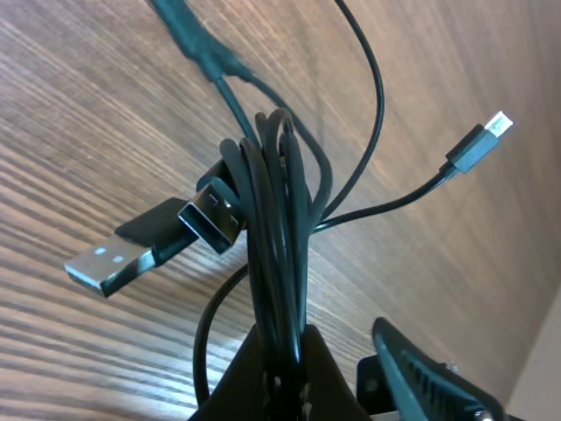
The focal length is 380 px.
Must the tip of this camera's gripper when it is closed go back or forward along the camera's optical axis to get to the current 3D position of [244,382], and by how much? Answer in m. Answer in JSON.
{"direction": "back", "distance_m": 0.030}

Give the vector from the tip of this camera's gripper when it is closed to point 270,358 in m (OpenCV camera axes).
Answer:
(-0.003, -0.003, -0.015)

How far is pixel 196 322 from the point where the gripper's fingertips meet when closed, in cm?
16.8

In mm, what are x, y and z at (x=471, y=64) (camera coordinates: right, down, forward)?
(190, -145, 372)

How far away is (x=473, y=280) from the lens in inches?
18.91

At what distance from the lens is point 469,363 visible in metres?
0.531

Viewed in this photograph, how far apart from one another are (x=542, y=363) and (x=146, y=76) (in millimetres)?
809

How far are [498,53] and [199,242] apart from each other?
375 mm

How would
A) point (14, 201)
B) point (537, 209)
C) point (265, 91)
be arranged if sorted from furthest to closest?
point (537, 209)
point (265, 91)
point (14, 201)

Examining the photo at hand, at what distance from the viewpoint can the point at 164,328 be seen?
236 mm

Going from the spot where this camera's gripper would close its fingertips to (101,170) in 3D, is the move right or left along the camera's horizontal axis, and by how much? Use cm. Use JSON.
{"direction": "left", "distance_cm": 9.2}

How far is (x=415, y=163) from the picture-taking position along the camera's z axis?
35.2cm

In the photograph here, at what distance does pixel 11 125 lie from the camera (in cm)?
16.9

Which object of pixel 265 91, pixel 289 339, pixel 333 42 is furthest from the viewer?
pixel 333 42

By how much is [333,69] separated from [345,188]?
3.58 inches

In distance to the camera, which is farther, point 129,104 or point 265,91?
point 265,91

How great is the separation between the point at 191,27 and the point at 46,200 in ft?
0.381

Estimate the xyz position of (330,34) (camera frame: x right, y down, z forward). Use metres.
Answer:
(0.034, -0.122, 0.261)

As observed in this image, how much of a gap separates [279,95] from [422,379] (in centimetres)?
18.2

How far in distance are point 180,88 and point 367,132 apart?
6.21 inches

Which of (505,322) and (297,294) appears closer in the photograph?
(297,294)

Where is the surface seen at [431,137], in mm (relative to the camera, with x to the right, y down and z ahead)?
(145, -70, 359)

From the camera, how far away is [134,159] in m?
0.203

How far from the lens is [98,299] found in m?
0.208

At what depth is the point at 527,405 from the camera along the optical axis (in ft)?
2.183

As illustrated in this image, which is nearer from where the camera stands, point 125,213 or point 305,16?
point 125,213

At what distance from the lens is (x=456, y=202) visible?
16.24 inches
